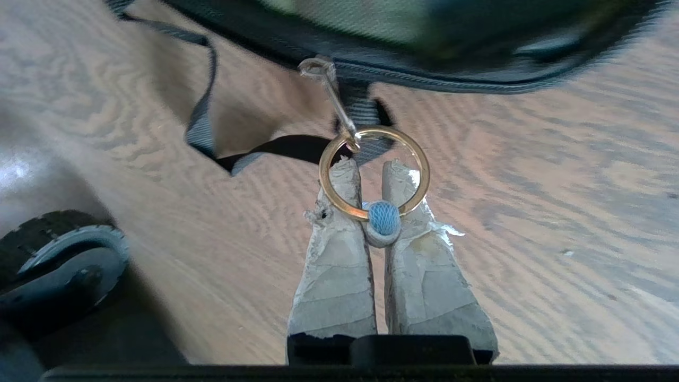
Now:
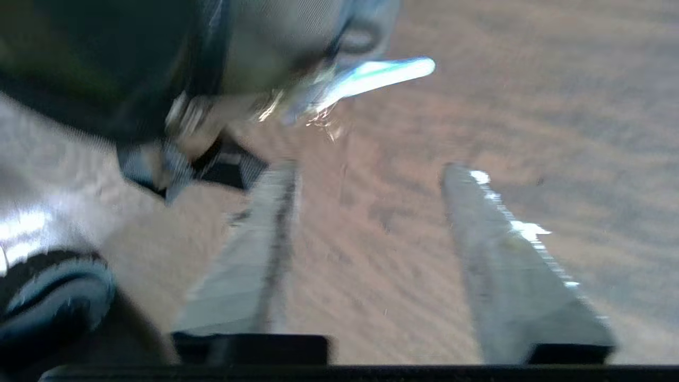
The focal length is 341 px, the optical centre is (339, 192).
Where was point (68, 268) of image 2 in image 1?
[86, 234]
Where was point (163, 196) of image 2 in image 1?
[226, 166]
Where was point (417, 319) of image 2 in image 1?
[494, 321]
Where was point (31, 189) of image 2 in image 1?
[41, 142]
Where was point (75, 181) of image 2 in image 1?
[106, 140]
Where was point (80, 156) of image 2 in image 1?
[121, 113]
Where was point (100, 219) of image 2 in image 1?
[128, 184]
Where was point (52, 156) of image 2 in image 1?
[82, 108]
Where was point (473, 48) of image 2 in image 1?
[635, 58]
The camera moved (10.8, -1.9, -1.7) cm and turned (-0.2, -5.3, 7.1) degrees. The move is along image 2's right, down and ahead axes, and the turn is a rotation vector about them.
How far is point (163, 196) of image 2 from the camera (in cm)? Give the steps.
Same point in image 1: (226, 166)
Lens distortion: small
Corrected for the turn = (226, 166) rotated by (0.2, 5.3, -7.1) degrees = (258, 177)
Disparity in x = 258 − 163 = 95 px
Pixels from centre = 258 − 339 = -81 px
Depth = (focal length × move right − pixels from centre × move ahead) / disparity = (341 × 10.8 − (-81) × (-1.7)) / 95 = (3682.8 − 137.7) / 95 = 3545.1 / 95 = 37.3 cm
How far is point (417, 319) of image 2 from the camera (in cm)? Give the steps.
Same point in image 1: (494, 321)
Lens distortion: small
Corrected for the turn = (494, 321) rotated by (0.2, 5.3, -7.1) degrees = (549, 303)
Disparity in x = 549 − 417 = 132 px
Pixels from centre = 549 − 339 = 210 px
Depth = (focal length × move right − pixels from centre × move ahead) / disparity = (341 × 10.8 − 210 × (-1.7)) / 132 = (3682.8 − (-357)) / 132 = 4039.8 / 132 = 30.6 cm
